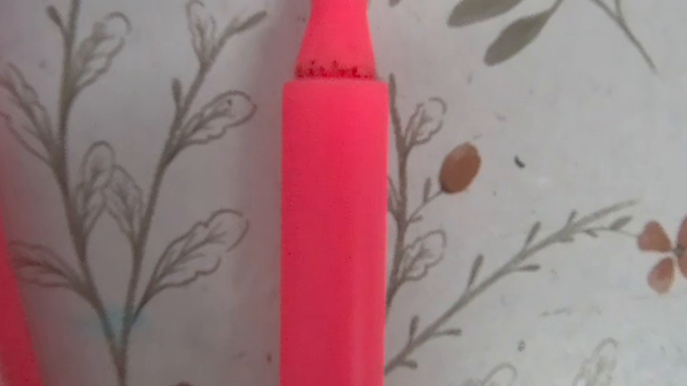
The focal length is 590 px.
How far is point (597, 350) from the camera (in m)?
0.098
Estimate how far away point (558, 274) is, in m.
0.097
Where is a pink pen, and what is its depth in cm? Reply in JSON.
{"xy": [331, 269], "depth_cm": 8.1}
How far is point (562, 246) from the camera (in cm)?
9.6
